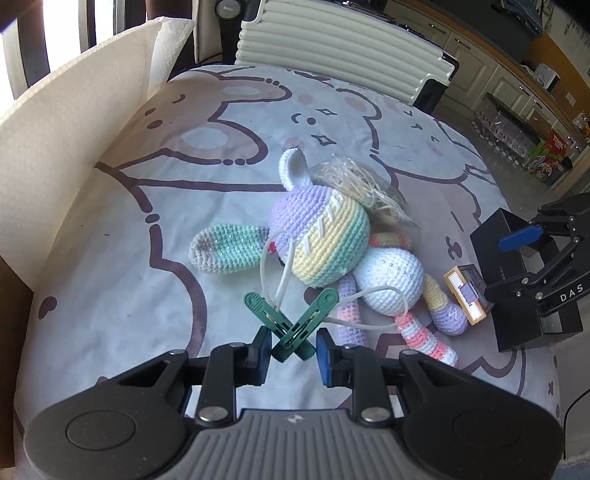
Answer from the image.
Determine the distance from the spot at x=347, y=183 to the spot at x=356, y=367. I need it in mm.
167 mm or so.
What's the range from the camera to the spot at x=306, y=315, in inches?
Around 5.6 in.
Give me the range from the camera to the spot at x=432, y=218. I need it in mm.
Somewhere near 333 mm.
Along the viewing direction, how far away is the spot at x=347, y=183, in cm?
Depth: 21.6 cm.
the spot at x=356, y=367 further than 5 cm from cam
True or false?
true
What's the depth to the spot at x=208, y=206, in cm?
26.4 cm or so.
